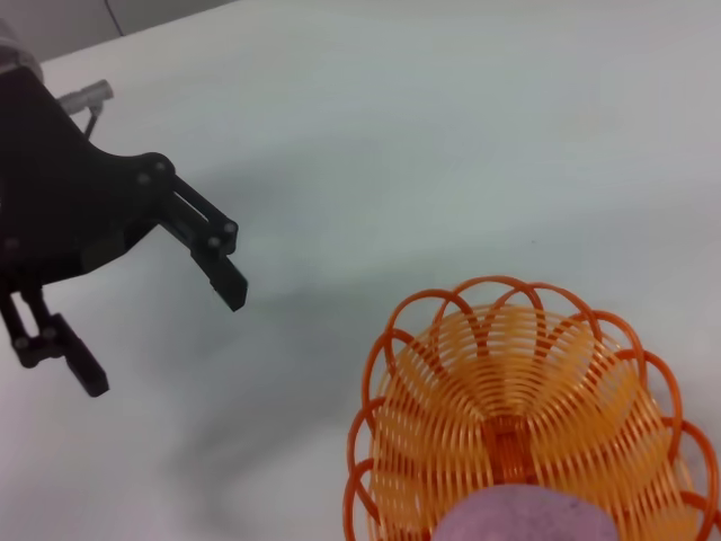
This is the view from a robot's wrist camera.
In terms of depth, which comes first from the camera: the point at (197, 178) or the point at (421, 326)?
The point at (421, 326)
What's the camera depth reading for the point at (303, 329)?
369 mm
Say the depth of the point at (429, 105).
488 mm
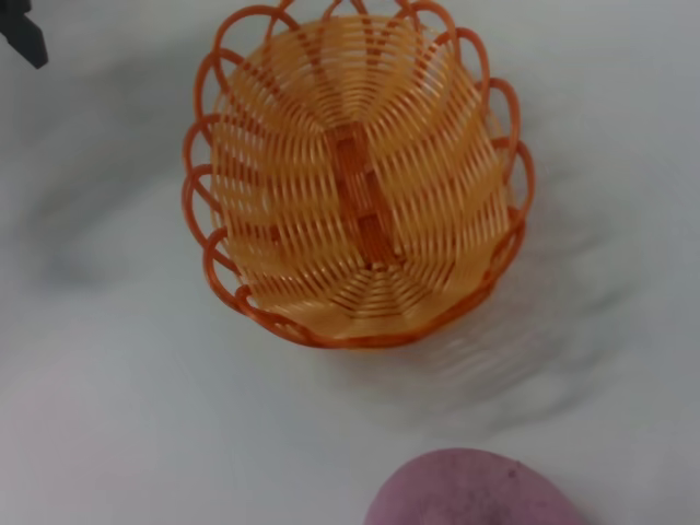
In terms of depth, which comes first from the camera: the point at (678, 452) or the point at (463, 150)?
The point at (678, 452)
What's the camera depth reading for the point at (327, 94)?
305 mm
Say the depth of the point at (348, 307).
250 mm
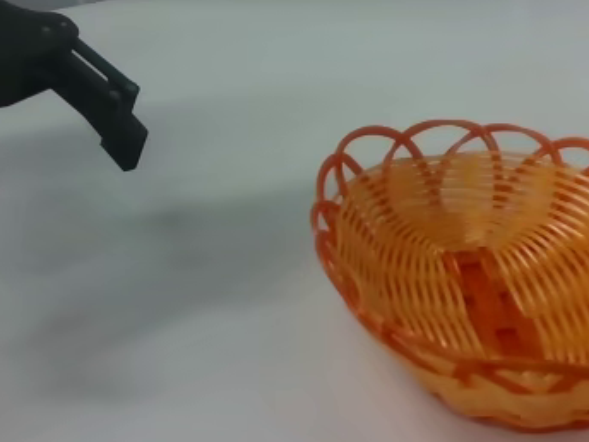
In terms of depth, which comes first from the camera: the point at (517, 441) or the point at (21, 230)?
The point at (517, 441)
What's the camera depth reading for the point at (196, 160)?
543 mm
Say the depth of the point at (250, 148).
550 mm
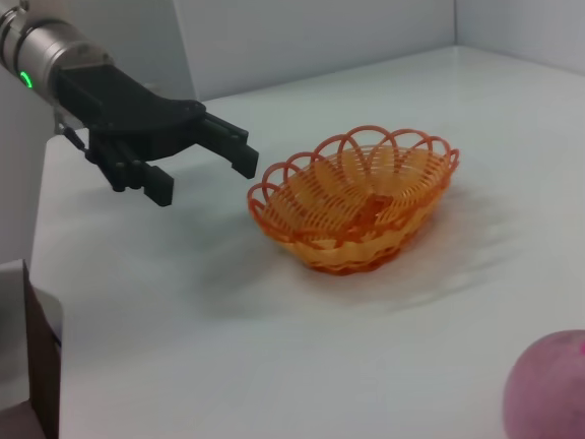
In terms of depth, which comes first from the camera: the point at (263, 211) or the point at (457, 393)?
The point at (457, 393)
What's the camera depth reading for the point at (66, 434)?
304 mm
Say the depth of the point at (374, 289).
377 mm
